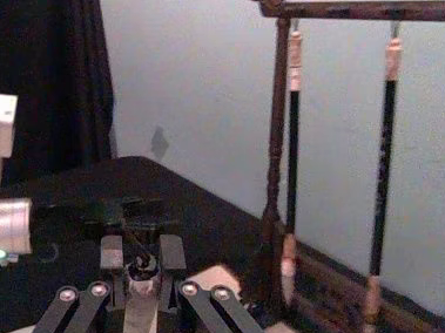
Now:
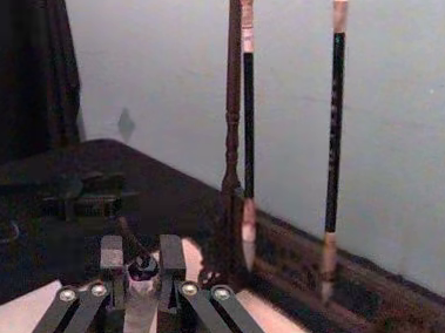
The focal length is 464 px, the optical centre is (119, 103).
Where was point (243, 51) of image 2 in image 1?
[289, 88]
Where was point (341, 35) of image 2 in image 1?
[392, 83]
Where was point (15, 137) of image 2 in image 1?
[49, 150]
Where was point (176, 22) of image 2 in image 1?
[216, 47]
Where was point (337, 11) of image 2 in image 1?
[390, 58]
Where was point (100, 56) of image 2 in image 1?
[136, 75]
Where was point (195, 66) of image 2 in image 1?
[233, 91]
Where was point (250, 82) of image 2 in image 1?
[296, 120]
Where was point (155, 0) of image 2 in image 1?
[195, 24]
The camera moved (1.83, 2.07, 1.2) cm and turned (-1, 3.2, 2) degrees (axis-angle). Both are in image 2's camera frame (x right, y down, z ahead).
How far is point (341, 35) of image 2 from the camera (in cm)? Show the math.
Match in image 1: (392, 83)
Lens distortion: small
Without the rotation = (392, 83) rotated by (1, -3.2, -2) degrees = (357, 67)
Shift in y = 67 - 35 = 32 px
Pixels from centre = 67 - 103 = -36 px
Depth = (focal length * move down - pixels from centre * move ahead) / shift = (464 * 2.07 - (-36) * 1.2) / 32 = (960.48 - (-43.2)) / 32 = 1003.68 / 32 = 31.4 cm
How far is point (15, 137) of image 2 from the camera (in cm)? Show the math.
Match in image 1: (49, 150)
Lens distortion: small
Without the rotation = (49, 150) rotated by (1, -3.2, -2) degrees = (24, 145)
Shift in x = 24 - 15 = 9 px, too small to triangulate
Depth: about 109.8 cm
